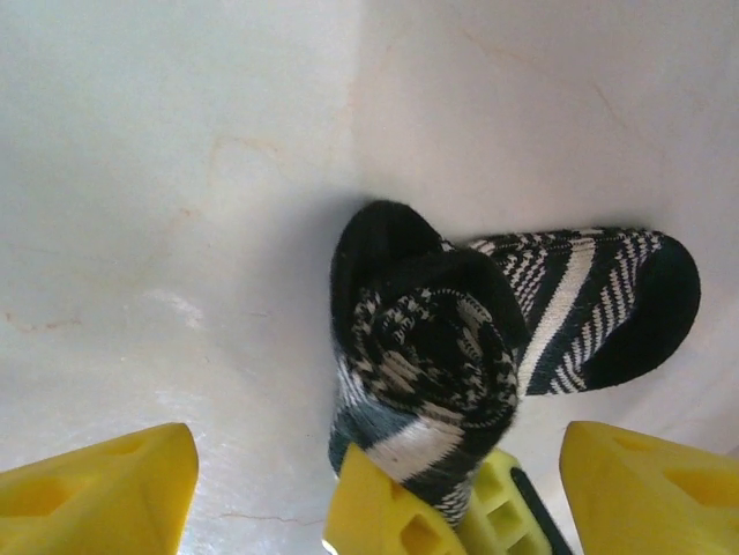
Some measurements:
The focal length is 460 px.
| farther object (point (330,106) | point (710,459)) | point (330,106) |
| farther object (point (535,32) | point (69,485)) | point (535,32) |
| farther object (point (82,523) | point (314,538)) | point (314,538) |
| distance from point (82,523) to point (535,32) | 5.1in |
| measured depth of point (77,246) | 3.6in |
